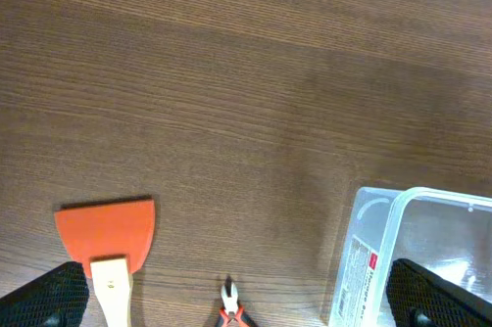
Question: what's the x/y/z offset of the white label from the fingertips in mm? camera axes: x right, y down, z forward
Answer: (109, 49, 186)

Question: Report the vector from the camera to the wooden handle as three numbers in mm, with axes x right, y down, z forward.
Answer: (-127, 103, 308)

